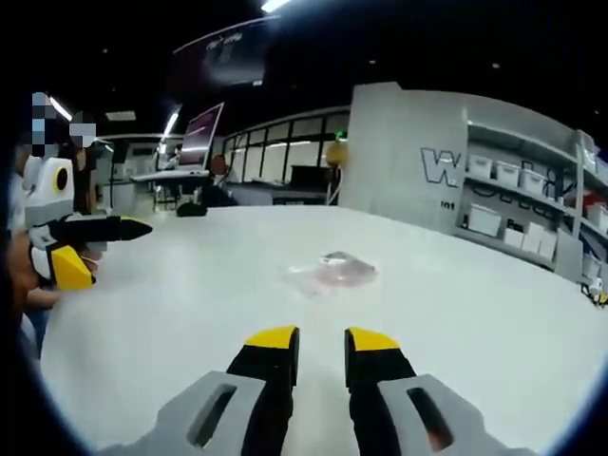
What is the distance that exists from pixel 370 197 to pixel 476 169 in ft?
5.079

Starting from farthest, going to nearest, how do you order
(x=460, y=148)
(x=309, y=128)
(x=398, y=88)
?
1. (x=309, y=128)
2. (x=398, y=88)
3. (x=460, y=148)

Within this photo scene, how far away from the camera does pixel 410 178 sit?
2.395 m

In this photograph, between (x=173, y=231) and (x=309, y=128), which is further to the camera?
(x=309, y=128)

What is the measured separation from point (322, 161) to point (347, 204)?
4.745 ft

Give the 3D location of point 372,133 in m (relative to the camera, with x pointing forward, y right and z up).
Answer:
(2.580, 0.833, 1.512)

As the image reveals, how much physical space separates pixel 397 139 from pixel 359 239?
2553mm

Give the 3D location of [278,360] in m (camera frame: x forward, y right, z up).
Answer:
(0.070, -0.015, -0.051)

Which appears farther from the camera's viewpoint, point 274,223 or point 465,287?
point 274,223

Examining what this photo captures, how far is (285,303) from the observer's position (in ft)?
0.667

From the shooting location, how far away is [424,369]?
0.121m

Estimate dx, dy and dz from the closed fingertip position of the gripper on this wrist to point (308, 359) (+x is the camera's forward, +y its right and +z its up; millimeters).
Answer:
(5, -17, -38)

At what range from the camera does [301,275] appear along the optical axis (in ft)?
0.897

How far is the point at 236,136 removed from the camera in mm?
4954

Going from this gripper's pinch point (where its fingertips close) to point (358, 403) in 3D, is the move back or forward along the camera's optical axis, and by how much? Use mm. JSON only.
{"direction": "back", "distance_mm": 79}

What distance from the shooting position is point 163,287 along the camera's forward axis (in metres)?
0.178

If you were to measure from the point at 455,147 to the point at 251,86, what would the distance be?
2.595m

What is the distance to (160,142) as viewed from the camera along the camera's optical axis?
3644 millimetres

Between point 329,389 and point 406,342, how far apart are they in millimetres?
90

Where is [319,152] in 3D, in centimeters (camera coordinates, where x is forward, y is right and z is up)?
(390.6, 8.0, 174.6)

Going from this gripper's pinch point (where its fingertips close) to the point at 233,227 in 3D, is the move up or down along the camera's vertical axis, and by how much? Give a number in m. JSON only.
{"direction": "up", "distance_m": 0.078}

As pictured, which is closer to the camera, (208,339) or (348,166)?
(208,339)

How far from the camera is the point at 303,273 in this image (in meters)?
0.282

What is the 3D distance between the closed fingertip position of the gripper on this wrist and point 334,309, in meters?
0.081

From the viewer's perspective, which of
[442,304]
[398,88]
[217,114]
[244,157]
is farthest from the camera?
[244,157]

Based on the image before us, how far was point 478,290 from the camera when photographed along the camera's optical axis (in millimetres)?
266

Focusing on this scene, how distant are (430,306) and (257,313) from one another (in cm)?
21.0
